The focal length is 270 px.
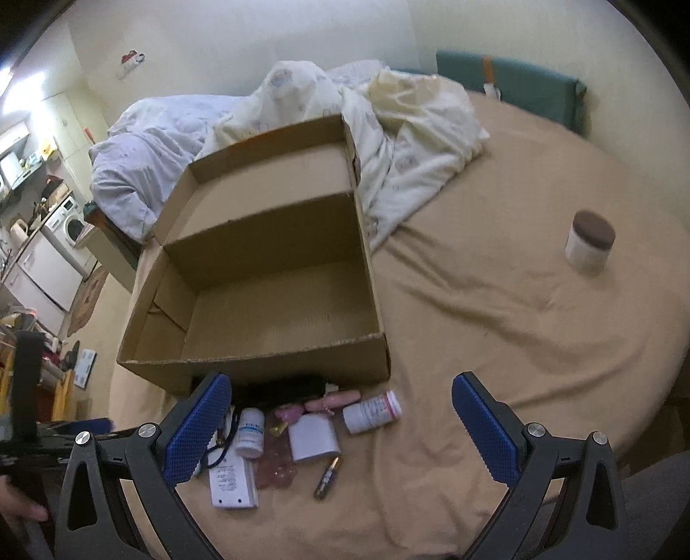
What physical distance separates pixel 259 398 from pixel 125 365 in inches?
6.25

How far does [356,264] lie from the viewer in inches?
13.68

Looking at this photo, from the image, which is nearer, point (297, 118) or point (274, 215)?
point (274, 215)

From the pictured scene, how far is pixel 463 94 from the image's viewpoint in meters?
0.438

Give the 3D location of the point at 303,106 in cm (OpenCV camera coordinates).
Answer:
(-7.5, -36.6, 40.3)

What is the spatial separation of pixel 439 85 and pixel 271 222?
512 mm

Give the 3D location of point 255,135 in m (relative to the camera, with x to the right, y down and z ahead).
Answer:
(-0.144, -0.269, 0.360)

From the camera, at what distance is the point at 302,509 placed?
18.0 centimetres

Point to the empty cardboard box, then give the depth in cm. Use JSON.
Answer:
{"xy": [255, 358], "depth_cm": 18.2}

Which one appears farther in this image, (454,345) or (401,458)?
(454,345)

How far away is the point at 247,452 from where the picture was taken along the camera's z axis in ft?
0.665

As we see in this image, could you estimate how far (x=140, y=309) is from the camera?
0.833ft

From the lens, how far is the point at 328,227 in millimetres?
312

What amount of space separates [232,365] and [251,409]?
0.070 metres

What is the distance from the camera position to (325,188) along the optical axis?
0.946ft

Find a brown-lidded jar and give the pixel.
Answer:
(589, 244)

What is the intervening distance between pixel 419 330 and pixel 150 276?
33.6 cm

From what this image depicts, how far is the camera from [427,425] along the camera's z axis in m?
0.207

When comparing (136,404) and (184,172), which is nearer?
(136,404)
